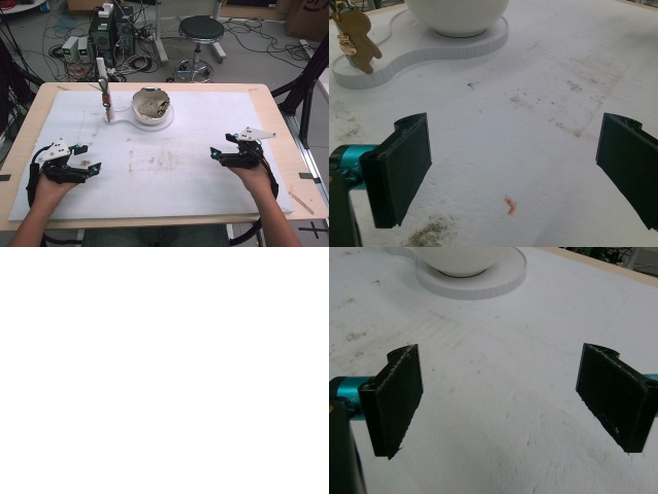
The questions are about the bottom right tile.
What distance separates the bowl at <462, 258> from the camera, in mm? 257
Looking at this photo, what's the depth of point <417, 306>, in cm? 27.6
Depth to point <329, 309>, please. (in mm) 267
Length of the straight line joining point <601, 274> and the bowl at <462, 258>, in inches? 8.8
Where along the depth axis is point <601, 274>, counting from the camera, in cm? 35.0
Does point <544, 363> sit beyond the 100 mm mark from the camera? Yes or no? Yes.
